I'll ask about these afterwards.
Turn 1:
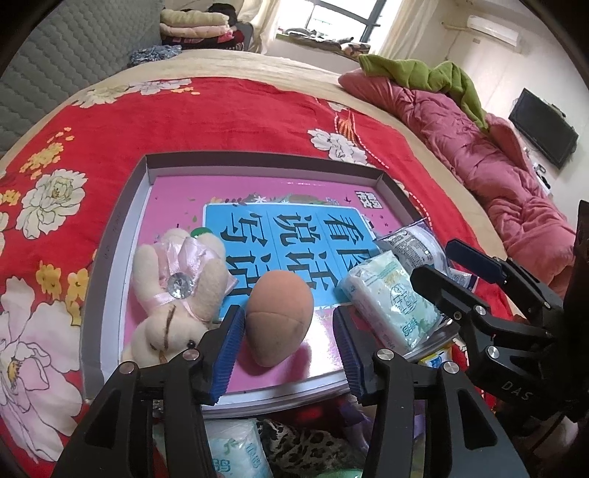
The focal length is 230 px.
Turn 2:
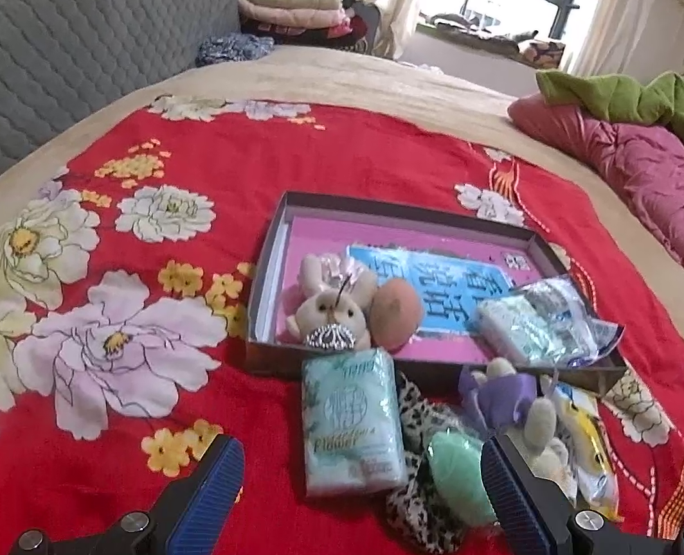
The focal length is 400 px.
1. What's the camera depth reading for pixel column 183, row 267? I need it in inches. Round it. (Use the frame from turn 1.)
~5 inches
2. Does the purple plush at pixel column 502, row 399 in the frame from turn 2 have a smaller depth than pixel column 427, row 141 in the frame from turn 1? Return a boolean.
true
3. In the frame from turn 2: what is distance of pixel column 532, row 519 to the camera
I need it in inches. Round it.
~3 inches
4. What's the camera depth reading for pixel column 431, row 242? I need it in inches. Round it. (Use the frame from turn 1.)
~7 inches
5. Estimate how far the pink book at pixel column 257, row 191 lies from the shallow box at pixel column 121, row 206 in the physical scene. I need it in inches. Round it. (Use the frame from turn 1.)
~5 inches
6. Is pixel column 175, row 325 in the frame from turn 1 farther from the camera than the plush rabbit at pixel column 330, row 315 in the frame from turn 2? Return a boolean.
false
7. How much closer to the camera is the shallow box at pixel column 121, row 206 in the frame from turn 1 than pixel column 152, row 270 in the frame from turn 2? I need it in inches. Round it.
7 inches
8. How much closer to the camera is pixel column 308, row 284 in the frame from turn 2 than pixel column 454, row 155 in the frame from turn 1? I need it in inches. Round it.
11 inches
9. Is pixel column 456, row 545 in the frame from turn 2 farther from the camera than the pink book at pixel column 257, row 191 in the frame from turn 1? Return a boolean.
false
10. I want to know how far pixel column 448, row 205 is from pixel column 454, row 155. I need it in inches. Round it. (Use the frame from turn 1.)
~16 inches
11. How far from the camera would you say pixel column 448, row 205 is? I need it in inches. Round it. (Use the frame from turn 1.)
~14 inches
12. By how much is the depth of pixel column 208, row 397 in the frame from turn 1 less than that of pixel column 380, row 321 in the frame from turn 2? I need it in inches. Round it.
9 inches
